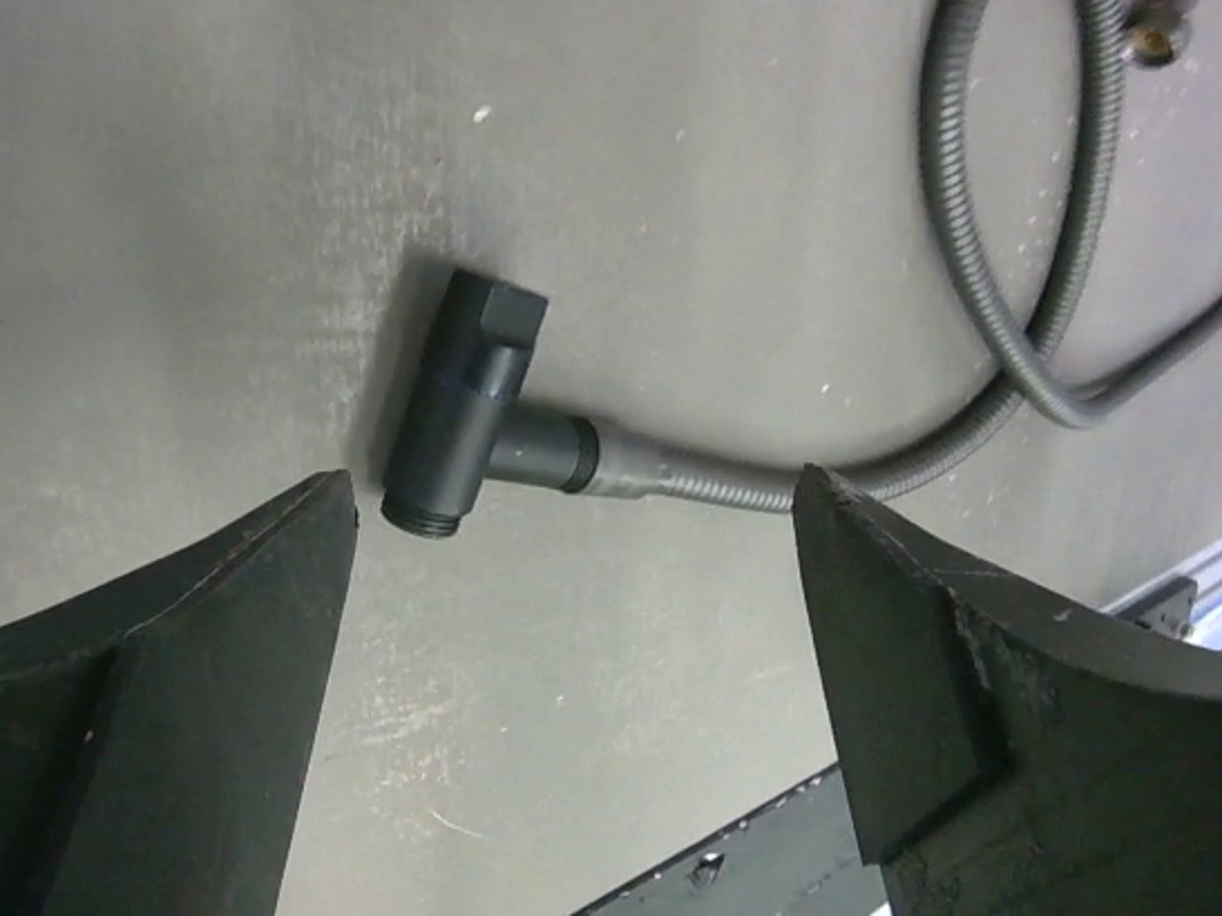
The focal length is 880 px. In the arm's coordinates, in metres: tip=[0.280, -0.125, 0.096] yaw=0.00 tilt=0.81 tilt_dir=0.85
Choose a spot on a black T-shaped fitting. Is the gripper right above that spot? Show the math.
Black T-shaped fitting: pixel (468, 405)
Where the gripper would land: (381, 379)
Offset right in the image ≈ 0.013 m
Offset up in the image ≈ -0.004 m
Image right, in the arm's axes = (cos(yaw), sin(yaw)) = (cos(0.00), sin(0.00)) = (1.000, 0.000)
Image up, in the arm's axes = (-sin(yaw), cos(yaw)) = (0.000, 1.000)
Move = offset right · image right + offset up · image up = 0.013 · (1.000, 0.000) + (-0.004) · (0.000, 1.000) = (0.013, -0.004) m
Target = tip + move = (0.280, -0.125) + (0.013, -0.004) = (0.293, -0.129) m
Distance to move = √(0.013² + (-0.004)²) = 0.014 m
Lined up (within 0.02 m)? 0.014 < 0.02, so yes
